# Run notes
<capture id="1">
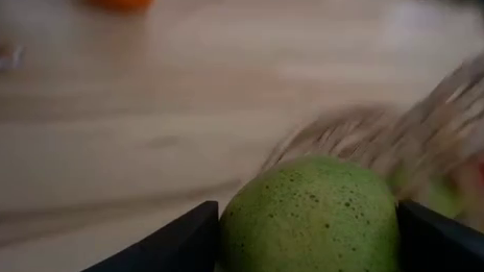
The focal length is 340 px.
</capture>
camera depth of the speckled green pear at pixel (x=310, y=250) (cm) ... 8
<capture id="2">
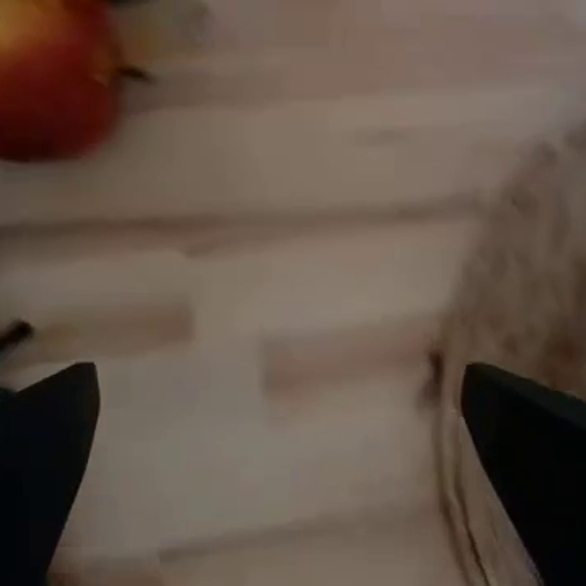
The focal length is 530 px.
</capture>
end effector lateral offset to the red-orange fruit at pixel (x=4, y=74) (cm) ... left 9
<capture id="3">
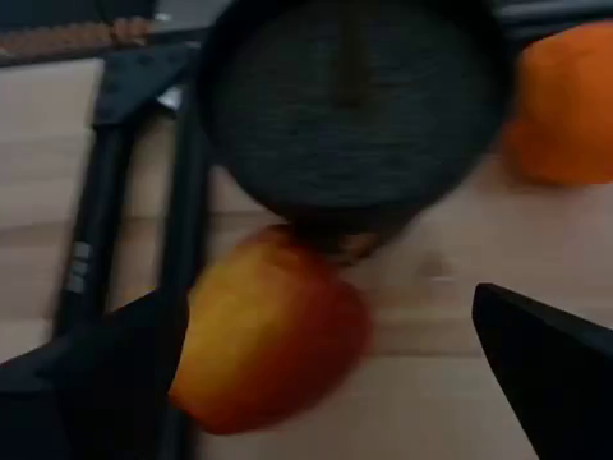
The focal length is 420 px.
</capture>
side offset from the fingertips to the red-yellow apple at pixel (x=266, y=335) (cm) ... left 2
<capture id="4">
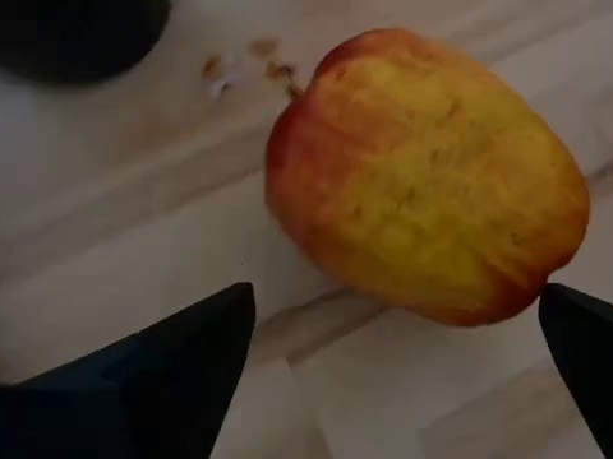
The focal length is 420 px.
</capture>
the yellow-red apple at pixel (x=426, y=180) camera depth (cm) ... 9
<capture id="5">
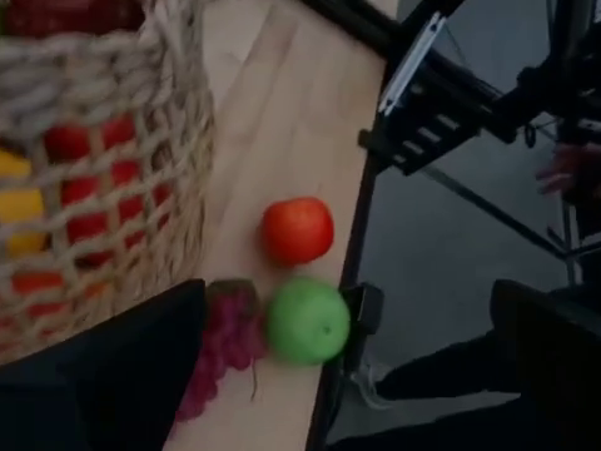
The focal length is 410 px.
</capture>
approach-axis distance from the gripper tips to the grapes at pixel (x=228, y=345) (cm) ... 20
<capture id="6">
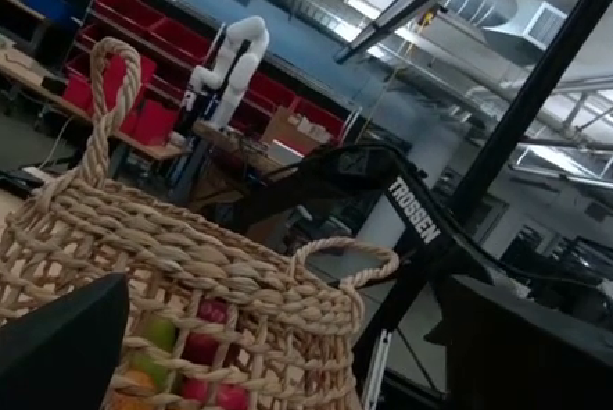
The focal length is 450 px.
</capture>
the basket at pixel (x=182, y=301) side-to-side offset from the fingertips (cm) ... left 5
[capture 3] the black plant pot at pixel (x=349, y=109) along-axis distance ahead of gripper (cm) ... 7
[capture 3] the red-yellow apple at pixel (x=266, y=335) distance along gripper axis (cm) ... 4
